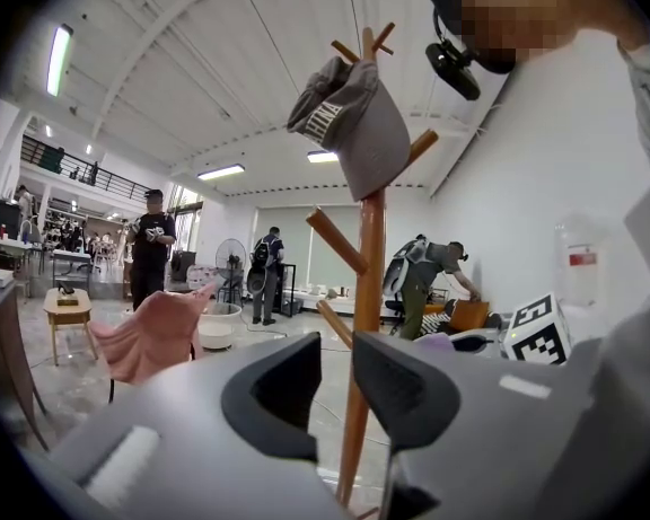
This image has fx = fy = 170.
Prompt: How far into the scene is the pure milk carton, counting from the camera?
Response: not in this picture

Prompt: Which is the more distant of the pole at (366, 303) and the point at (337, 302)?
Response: the point at (337, 302)

